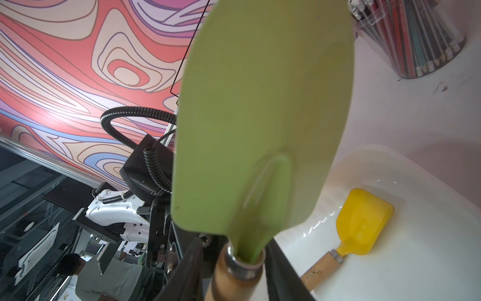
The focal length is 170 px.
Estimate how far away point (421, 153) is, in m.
0.247
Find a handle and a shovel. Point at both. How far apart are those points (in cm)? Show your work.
Handle: at (326, 266), depth ≈ 26.9 cm
Shovel: at (364, 214), depth ≈ 25.4 cm
Difference across the image ≈ 9.6 cm
Depth difference = 26.9 - 25.4 = 1.5 cm
Total distance = √(difference across the image² + depth difference²) = √(9.6² + 1.5²) = 9.7 cm
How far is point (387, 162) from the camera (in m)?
0.231
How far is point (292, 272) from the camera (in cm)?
6.8
